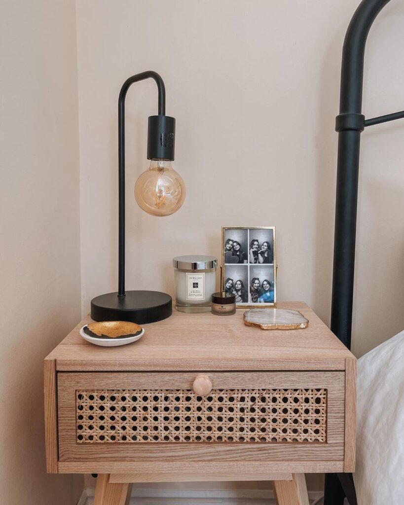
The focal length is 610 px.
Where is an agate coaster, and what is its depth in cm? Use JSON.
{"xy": [275, 319], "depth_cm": 97.0}
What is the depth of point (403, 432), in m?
0.829
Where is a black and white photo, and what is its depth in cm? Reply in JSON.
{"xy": [250, 265], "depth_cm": 108.7}
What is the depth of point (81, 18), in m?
1.106
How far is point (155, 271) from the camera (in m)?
1.150
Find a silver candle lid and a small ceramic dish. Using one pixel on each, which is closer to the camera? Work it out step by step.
Silver candle lid: at (195, 262), depth: about 101.3 cm
Small ceramic dish: at (111, 333), depth: about 90.2 cm
Compare the depths: 90.2 < 101.3
Answer: small ceramic dish
